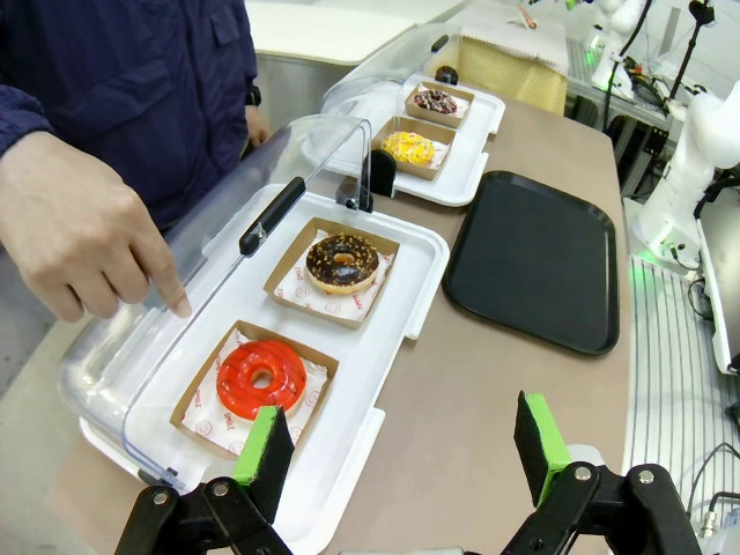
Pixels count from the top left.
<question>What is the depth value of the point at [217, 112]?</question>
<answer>It's roughly 605 millimeters from the lens.</answer>
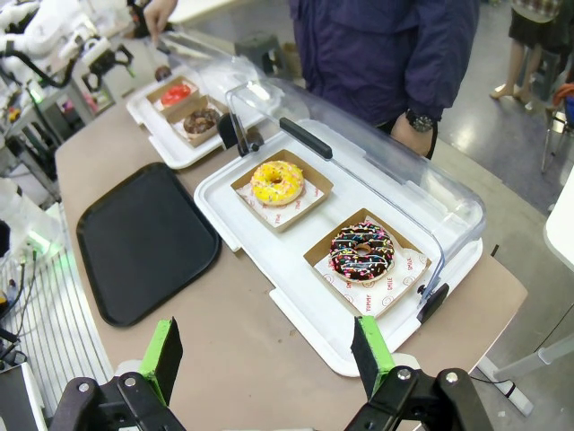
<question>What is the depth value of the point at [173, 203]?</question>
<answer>It's roughly 633 millimeters from the lens.</answer>
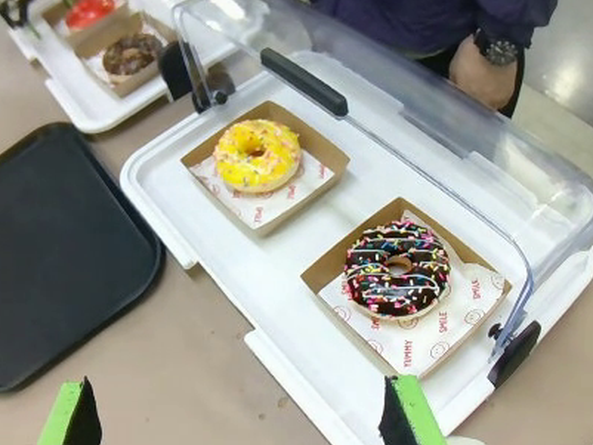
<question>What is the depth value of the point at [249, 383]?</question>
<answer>It's roughly 458 millimeters from the lens.</answer>
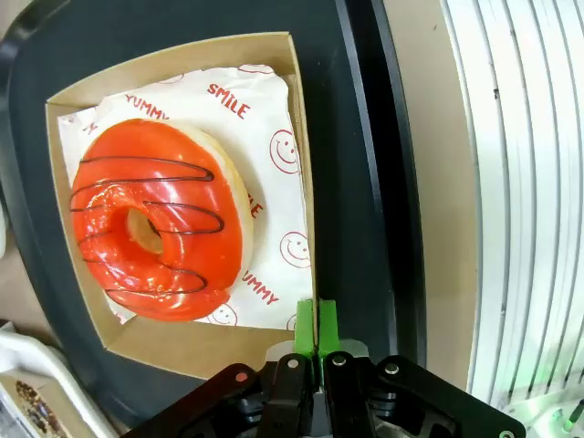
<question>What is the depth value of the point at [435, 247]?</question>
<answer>It's roughly 142 millimeters from the lens.</answer>
